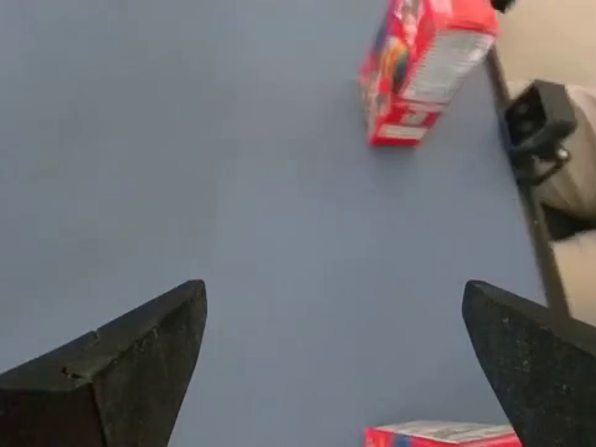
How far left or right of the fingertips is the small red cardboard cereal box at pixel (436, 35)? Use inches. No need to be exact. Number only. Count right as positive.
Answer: 3
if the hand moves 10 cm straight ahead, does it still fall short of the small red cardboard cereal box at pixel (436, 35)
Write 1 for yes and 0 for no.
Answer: 1
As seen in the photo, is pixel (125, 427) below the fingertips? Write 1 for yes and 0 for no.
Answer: 1
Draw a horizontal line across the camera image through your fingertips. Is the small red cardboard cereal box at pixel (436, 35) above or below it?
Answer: above
